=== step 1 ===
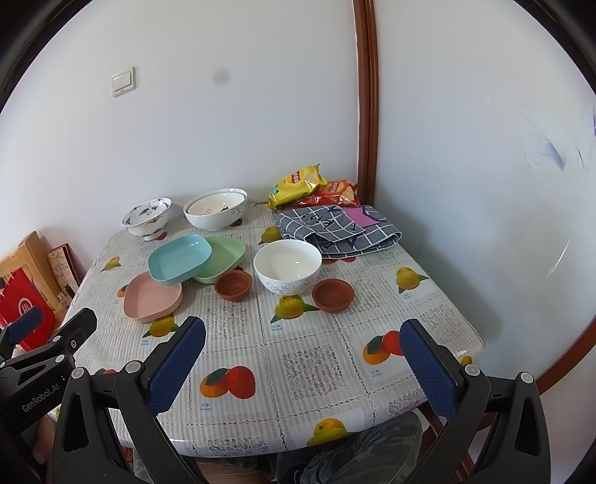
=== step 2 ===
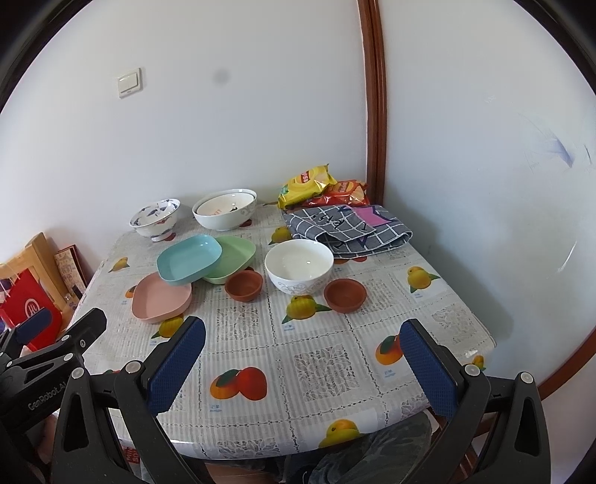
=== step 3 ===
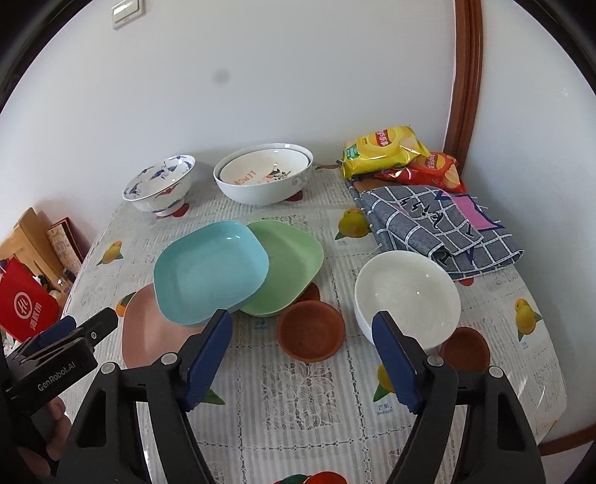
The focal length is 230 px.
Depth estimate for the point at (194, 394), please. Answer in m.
0.062m
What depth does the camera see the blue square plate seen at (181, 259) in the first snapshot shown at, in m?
0.454m
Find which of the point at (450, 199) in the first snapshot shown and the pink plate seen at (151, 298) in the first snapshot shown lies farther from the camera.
the point at (450, 199) in the first snapshot shown
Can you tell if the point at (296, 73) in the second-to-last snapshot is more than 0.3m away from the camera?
yes
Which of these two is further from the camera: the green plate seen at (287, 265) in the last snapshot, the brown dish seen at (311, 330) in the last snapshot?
the green plate
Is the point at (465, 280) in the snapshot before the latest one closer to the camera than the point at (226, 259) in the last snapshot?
no
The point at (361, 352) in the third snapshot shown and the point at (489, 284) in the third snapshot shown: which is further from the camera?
the point at (489, 284) in the third snapshot shown
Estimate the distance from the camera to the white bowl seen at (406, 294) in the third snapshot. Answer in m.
0.254m
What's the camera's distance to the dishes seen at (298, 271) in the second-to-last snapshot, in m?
0.448m
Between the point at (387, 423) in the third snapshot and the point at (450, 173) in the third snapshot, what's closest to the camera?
the point at (387, 423) in the third snapshot
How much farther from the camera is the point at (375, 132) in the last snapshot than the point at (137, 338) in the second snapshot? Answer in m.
0.099m
